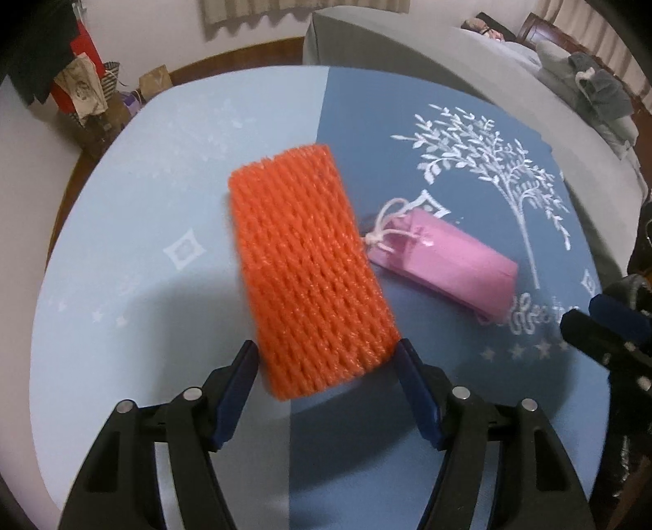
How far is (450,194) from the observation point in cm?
16.7

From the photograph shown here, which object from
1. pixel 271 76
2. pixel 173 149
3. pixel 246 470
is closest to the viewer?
pixel 246 470

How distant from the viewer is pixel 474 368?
0.384 feet

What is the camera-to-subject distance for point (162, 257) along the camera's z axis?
0.142 m

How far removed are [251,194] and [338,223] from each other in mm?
54

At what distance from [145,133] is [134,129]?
0.043 metres

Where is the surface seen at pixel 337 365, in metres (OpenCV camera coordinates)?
(0.005, 0.045, 0.108)

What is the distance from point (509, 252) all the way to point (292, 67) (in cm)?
32.1

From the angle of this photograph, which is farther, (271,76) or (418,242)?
(271,76)

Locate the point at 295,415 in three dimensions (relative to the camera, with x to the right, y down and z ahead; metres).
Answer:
(-0.015, 0.074, 0.108)

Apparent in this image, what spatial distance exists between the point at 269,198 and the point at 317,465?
0.146 metres

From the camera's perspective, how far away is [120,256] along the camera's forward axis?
14.2 centimetres

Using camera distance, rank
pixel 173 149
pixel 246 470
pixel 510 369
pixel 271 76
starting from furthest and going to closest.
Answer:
pixel 271 76, pixel 173 149, pixel 510 369, pixel 246 470

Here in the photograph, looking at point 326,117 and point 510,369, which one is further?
point 326,117

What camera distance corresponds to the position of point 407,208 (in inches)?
6.24

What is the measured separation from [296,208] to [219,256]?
55mm

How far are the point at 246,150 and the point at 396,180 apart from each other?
4.69 inches

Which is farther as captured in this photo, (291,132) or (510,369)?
(291,132)

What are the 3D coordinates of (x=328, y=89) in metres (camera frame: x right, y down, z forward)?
(0.002, -0.191, 0.225)

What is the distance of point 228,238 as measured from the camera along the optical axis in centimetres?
14.8

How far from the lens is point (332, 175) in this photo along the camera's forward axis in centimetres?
14.3

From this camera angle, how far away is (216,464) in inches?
3.65

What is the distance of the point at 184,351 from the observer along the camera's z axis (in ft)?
0.390
